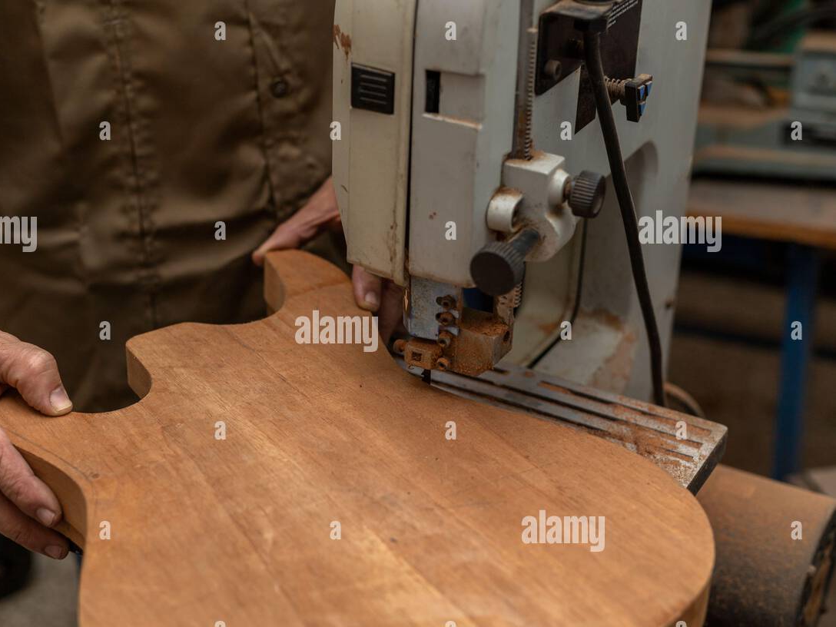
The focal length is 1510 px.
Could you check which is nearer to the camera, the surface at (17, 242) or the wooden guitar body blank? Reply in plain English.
The wooden guitar body blank, by the look of it.
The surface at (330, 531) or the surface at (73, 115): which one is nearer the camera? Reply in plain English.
The surface at (330, 531) sits closer.
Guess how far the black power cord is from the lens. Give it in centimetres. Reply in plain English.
It's 96.9 centimetres away.
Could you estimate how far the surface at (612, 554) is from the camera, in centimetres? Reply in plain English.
It's about 85.3 centimetres away.
